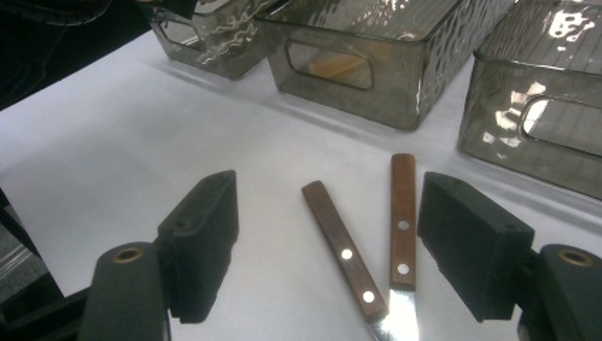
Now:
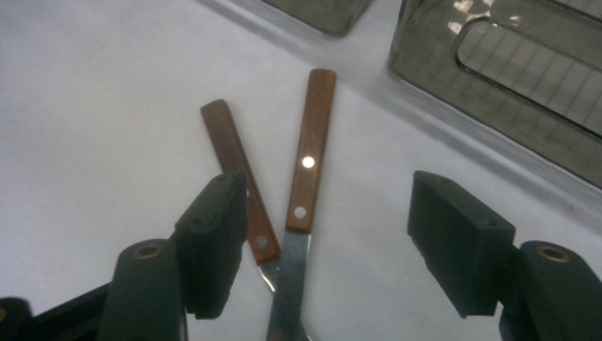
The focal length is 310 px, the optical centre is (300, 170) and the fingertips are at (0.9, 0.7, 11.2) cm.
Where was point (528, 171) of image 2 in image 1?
out of view
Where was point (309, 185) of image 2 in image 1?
[407, 245]
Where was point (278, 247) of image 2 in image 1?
[385, 303]
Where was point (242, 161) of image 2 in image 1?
[341, 228]
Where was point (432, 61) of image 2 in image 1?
[500, 139]
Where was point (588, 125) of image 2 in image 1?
out of view
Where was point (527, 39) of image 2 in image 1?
[588, 106]
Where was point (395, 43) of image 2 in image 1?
[464, 127]
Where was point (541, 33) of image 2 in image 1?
[599, 100]
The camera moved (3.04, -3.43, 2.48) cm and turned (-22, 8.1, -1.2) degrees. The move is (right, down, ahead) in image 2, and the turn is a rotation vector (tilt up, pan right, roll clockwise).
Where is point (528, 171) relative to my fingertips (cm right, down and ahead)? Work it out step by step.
Match in image 1: out of view, so can't triangulate
Estimated depth ≈ 16.6 cm
Right of the camera ≈ 12.4 cm
Down from the camera ≈ 0.0 cm
From the fingertips = (right, down, depth) - fingertips = (12.4, 0.0, 16.6) - (0.9, 0.7, 11.2) = (11.5, -0.7, 5.4) cm
Between the fingers? no
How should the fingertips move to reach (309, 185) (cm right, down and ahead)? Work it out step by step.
Match in image 1: (407, 245)
Lens distortion: small
Corrected for the turn = (407, 245) rotated by (22, -8.1, 1.2) degrees = (358, 125)
Disparity in y = 125 - 185 = -60 px
Pixels from centre = 125 - 170 = -45 px
Depth = (focal length · move down - pixels from centre · move ahead) / disparity = (310 · (-3.43) - (-45) · 2.48) / (-60) = (-1063.3 - (-111.6)) / (-60) = -951.7 / (-60) = 15.9 cm
Right of the camera = (x - centre x) · depth / focal length = (309 - 300) · 15.9 / 310 = 0.5 cm
Down from the camera = (y - centre y) · depth / focal length = (185 - 170) · 15.9 / 310 = 0.8 cm
From the fingertips = (right, down, depth) - fingertips = (0.5, 0.8, 15.9) - (0.9, 0.7, 11.2) = (-0.4, 0.1, 4.7) cm
Between the fingers? no
